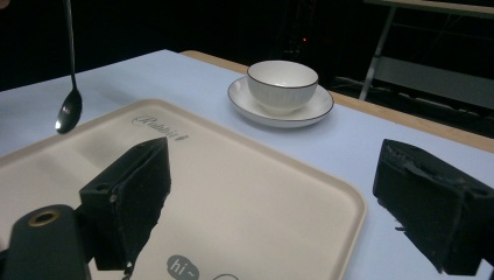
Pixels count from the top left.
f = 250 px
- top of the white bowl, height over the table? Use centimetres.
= 7.2
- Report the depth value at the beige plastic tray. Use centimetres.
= 27.1
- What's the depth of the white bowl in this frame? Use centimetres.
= 36.3
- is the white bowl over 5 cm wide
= yes
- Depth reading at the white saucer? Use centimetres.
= 43.3
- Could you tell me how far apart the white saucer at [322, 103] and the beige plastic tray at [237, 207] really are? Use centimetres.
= 25.2
